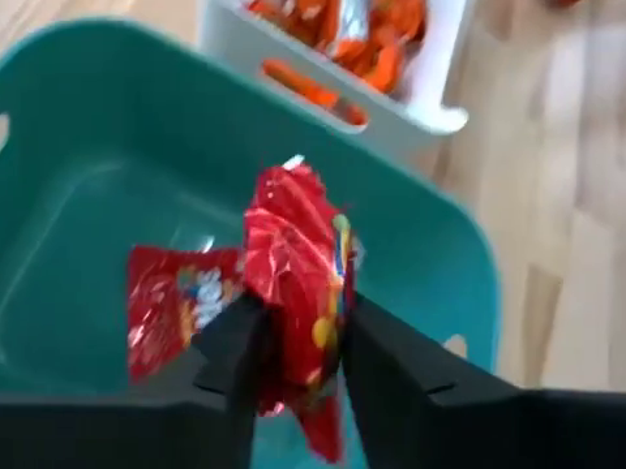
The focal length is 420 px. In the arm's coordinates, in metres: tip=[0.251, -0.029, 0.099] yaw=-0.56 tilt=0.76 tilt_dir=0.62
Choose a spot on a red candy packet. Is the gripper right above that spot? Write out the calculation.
Red candy packet: at (295, 261)
Spot straight below the gripper: (213, 347)
Gap right in the picture ≈ -0.010 m (measured in the arm's xy plane; from this camera angle, the point appears right of the landing spot)
Gap up in the picture ≈ 0.008 m
Picture right, in the arm's axes = (cos(yaw), sin(yaw)) = (cos(-0.56), sin(-0.56)) = (0.847, -0.531)
Picture up, in the arm's axes = (-sin(yaw), cos(yaw)) = (0.531, 0.847)
Move = gap right × picture right + gap up × picture up = -0.010 × (0.847, -0.531) + 0.008 × (0.531, 0.847) = (-0.004, 0.012) m
Target = tip + move = (0.251, -0.029) + (-0.004, 0.012) = (0.247, -0.017) m
Length of the move = √((-0.004)² + 0.012²) = 0.013 m
Lined up (within 0.02 m)? 0.013 < 0.02, so yes
